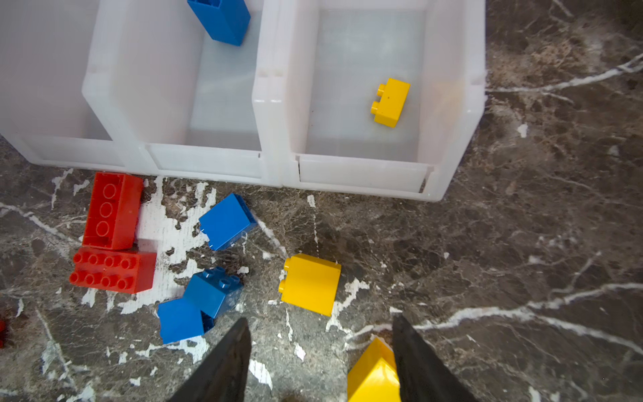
> Were the blue brick at (186,323) swapped with the yellow lego at (309,285), would the blue brick at (186,323) move toward the right side of the frame?
yes
> Is it true or false that the yellow block at (373,381) lies on the side of the small blue lego at (226,222) opposite the left?
true
> If a plate must go to the left of both the small blue lego at (226,222) and the yellow block at (373,381) in the image, which one must it go beside, the small blue lego at (226,222) or the yellow block at (373,381)?
the small blue lego
> Sweeping upward from the bottom border of the picture, would the yellow block at (373,381) be reached before the small blue lego at (226,222)?
yes
> After rotating the picture a whole turn, is the yellow lego at (309,285) on the left or right of the blue brick at (186,323)?
right
